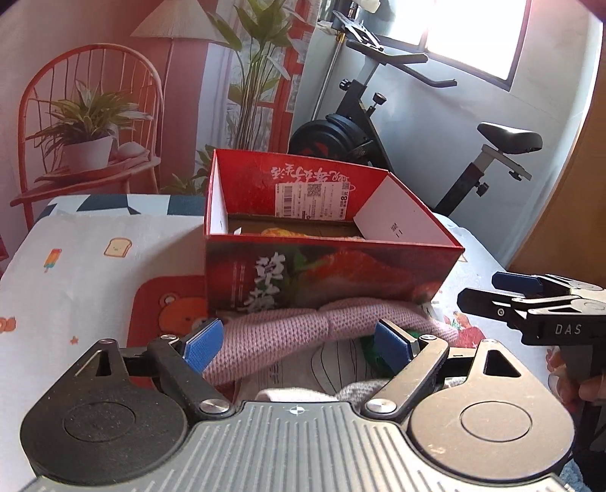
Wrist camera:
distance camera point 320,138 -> It's roughly 122 centimeters from the lens.
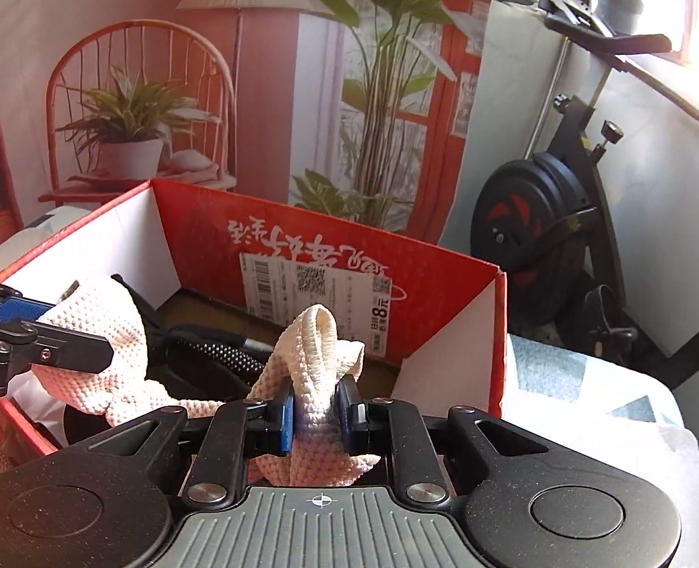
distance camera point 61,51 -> It's roughly 45 centimeters from the lens.
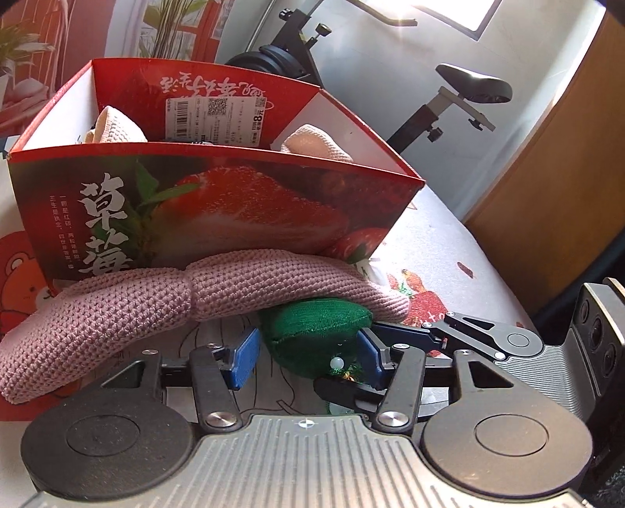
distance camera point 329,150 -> It's roughly 28 centimeters from the lens.
